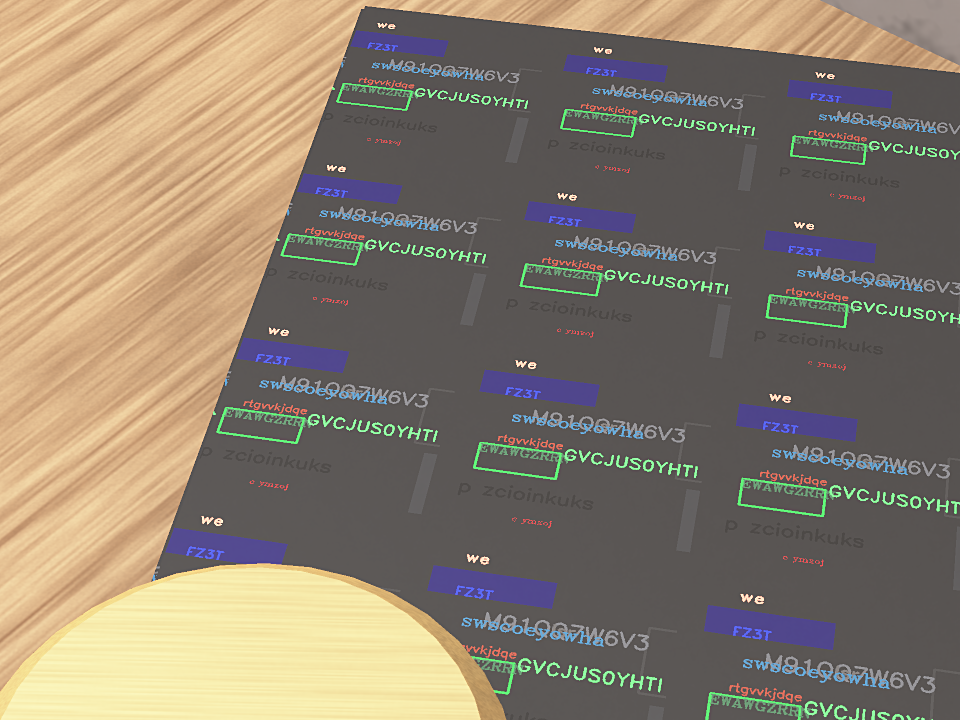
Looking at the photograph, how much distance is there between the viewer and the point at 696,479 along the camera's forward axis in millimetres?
473

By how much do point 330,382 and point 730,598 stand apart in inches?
3.88

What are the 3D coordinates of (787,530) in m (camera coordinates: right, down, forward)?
(0.061, 0.034, 0.463)

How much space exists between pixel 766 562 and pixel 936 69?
0.18 meters

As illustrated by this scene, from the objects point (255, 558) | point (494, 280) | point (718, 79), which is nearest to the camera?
point (255, 558)

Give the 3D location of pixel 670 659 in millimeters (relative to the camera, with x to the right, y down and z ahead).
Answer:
(36, 56, 441)

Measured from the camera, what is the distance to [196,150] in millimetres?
562

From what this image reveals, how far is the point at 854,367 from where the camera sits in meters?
0.49

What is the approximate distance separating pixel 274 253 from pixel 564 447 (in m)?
0.09

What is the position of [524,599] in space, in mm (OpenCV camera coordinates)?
(9, 46, 452)

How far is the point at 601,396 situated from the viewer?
0.49 m

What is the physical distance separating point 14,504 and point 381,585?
0.08 meters

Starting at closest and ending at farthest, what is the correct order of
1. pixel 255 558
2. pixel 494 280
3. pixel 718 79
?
pixel 255 558 < pixel 494 280 < pixel 718 79

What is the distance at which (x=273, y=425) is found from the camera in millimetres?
484

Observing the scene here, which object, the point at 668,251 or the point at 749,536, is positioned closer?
the point at 749,536

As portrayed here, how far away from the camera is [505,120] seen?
0.55 metres

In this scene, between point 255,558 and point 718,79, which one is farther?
point 718,79

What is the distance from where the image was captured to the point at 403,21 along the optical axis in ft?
1.89

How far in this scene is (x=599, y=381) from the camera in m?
0.49

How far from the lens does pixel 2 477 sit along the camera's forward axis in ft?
1.61

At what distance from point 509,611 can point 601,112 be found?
150 mm

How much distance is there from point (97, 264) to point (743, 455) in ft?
0.52

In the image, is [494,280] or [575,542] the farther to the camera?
[494,280]
